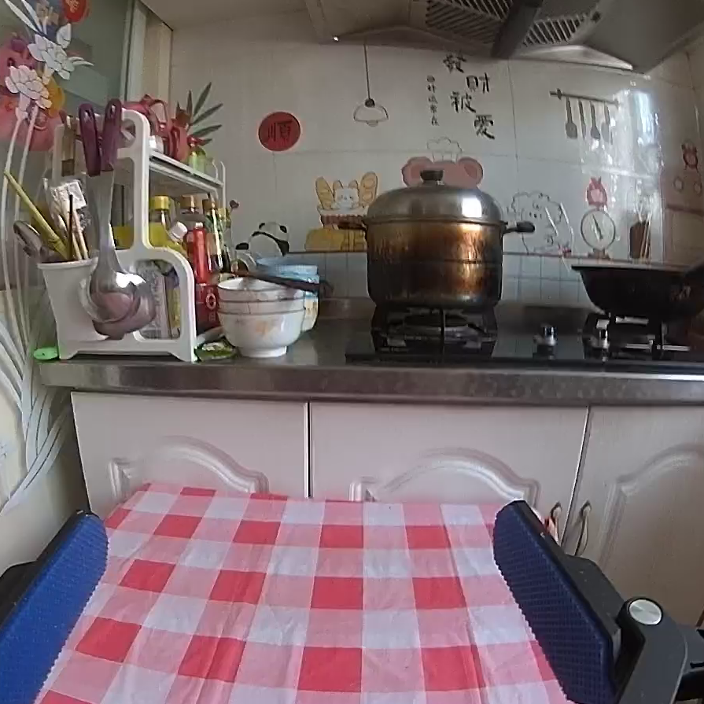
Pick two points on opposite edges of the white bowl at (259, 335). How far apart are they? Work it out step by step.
True size ≈ 11.2 cm
Edge pixels: (224, 332), (302, 330)
Size in pixels = √((302 - 224)² + (332 - 330)²) = 78 px
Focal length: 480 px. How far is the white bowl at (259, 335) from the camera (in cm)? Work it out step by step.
Distance from the camera = focal length × true size / size in pixels = 480 × 11.2 / 78 = 68.9 cm
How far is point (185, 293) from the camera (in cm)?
65.7
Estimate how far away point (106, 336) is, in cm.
67.0
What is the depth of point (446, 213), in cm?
71.5
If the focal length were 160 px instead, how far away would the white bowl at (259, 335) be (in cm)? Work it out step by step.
Distance from the camera = focal length × true size / size in pixels = 160 × 11.2 / 78 = 23.0 cm
